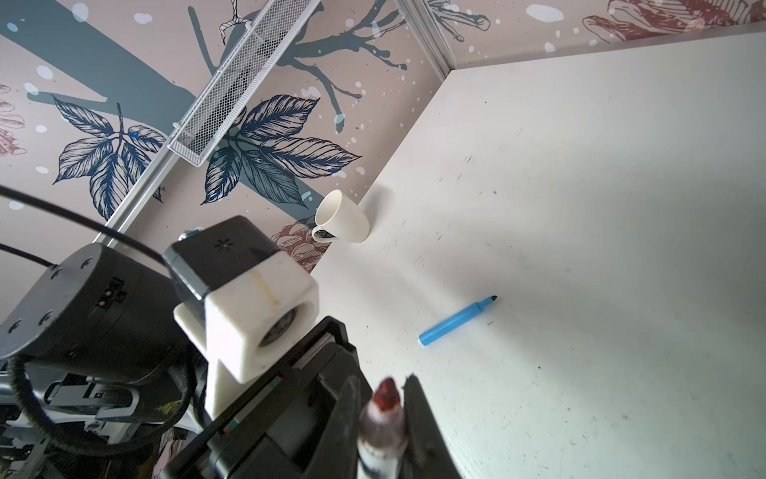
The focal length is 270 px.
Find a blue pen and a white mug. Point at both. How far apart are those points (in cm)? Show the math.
Blue pen: pixel (472, 311), depth ≈ 35.2 cm
White mug: pixel (341, 218), depth ≈ 53.7 cm
Difference in the image plane ≈ 23.4 cm
Depth difference = 53.7 - 35.2 = 18.5 cm
Distance = √(difference in the image plane² + depth difference²) = √(23.4² + 18.5²) = 29.8 cm
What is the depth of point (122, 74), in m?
0.456
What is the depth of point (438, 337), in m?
0.372
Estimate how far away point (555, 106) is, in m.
0.426
